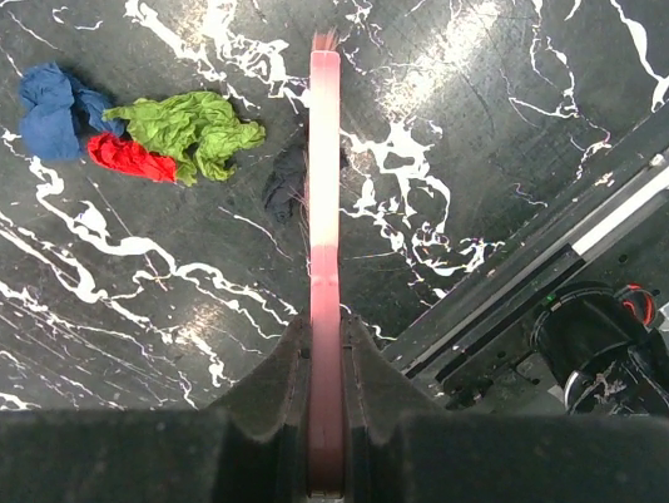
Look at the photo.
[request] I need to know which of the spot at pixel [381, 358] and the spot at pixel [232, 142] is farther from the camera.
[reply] spot at pixel [232, 142]
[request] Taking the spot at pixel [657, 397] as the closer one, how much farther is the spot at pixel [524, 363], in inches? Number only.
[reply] 5.6
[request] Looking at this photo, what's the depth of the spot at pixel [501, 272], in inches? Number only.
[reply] 12.6
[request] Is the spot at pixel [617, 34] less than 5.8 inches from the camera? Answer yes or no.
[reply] No
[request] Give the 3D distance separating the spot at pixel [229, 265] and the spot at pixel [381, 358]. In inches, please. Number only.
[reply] 8.5
